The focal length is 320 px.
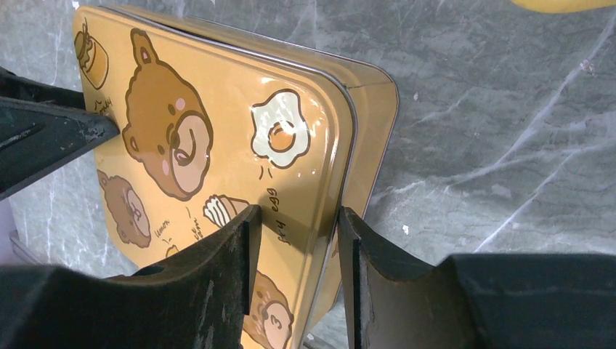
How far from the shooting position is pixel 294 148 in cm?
12.5

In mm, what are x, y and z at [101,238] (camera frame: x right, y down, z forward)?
(-275, 85, 404)

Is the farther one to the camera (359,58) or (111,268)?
(111,268)

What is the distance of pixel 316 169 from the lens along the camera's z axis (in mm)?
123

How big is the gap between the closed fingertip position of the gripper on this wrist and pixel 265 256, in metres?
0.030

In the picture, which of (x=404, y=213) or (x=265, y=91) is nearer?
(x=265, y=91)

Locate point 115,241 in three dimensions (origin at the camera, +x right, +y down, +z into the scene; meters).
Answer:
(-0.162, 0.056, 0.254)

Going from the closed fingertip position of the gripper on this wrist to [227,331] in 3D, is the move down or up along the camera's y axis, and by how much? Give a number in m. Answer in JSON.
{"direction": "down", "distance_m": 0.025}

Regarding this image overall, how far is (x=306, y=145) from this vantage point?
0.122m

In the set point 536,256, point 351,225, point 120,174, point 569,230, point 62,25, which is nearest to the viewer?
point 536,256

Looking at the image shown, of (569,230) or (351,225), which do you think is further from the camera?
(569,230)

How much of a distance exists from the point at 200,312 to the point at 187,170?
0.384 feet

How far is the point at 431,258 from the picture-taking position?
181mm

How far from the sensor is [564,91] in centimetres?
13.1

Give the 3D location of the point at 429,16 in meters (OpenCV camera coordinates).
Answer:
(0.055, -0.074, 0.148)

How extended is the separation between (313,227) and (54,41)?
1.225ft

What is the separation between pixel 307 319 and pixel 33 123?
0.187 metres

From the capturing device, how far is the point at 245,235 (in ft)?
0.370

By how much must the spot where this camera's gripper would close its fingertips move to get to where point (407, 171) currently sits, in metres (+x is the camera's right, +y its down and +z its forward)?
(0.057, -0.020, 0.025)

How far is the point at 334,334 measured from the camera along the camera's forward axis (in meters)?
0.233

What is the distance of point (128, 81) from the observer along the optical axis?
0.562 ft

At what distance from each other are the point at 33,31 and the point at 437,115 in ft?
1.439

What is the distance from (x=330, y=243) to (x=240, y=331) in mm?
61

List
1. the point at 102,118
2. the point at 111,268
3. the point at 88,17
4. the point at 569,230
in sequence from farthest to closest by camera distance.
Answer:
the point at 111,268
the point at 102,118
the point at 88,17
the point at 569,230

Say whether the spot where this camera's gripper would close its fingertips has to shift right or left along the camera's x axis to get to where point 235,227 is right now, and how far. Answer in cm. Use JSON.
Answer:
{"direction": "left", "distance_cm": 2.1}

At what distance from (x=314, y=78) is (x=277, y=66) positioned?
0.016 meters

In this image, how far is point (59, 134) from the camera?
181 millimetres
